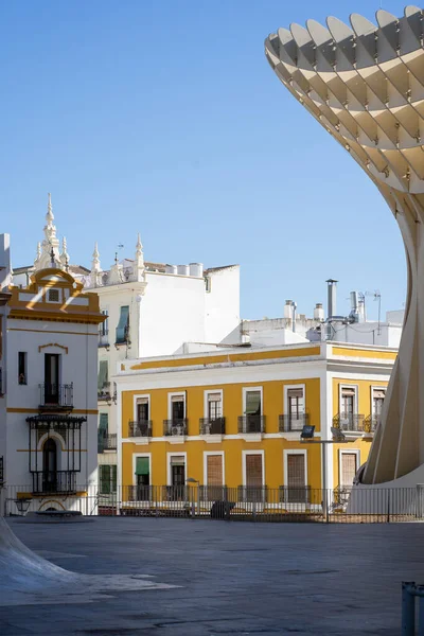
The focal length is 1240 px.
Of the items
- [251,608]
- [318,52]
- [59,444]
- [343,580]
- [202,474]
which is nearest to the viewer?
[251,608]

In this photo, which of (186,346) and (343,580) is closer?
(343,580)

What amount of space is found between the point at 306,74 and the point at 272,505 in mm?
24168

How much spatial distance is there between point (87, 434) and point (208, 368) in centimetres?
1033

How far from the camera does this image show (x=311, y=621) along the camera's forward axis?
36.2 ft

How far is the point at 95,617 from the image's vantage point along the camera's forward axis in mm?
11031

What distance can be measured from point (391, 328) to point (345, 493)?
16194 millimetres

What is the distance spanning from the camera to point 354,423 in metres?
55.5

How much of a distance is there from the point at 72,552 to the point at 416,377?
1929cm

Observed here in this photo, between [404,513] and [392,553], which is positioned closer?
[392,553]

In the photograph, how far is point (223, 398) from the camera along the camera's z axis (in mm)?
58375

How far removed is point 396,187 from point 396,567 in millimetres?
20230

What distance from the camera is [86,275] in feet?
248

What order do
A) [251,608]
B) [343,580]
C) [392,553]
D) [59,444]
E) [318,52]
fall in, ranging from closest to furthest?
[251,608] < [343,580] < [392,553] < [318,52] < [59,444]

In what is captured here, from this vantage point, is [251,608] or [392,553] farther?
[392,553]

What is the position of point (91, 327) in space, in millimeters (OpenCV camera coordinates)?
(-4945, 370, 50969)

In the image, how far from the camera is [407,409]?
36.3 metres

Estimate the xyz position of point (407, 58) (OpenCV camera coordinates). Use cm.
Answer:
(512, -678, 3244)

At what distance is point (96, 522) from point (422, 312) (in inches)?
442

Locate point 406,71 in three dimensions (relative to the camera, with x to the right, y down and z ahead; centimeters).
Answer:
(523, -662, 3331)

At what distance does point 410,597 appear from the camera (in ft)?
27.8

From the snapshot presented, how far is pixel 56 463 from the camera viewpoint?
4912cm

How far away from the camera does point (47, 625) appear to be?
10.4 m
